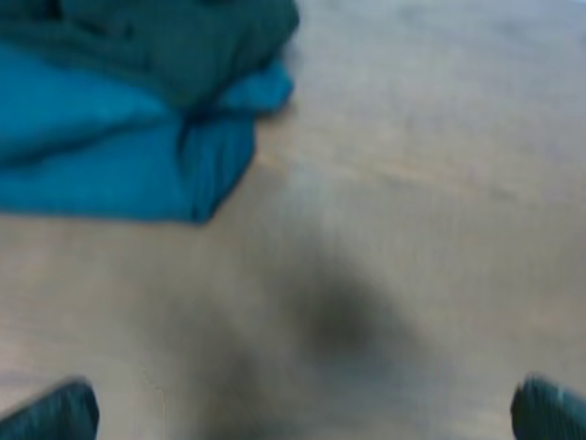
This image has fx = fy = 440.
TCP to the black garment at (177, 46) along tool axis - 21.4 cm
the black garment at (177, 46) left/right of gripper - left
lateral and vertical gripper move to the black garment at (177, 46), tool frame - left by 7.6 cm and up by 6.3 cm
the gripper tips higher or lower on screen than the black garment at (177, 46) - lower
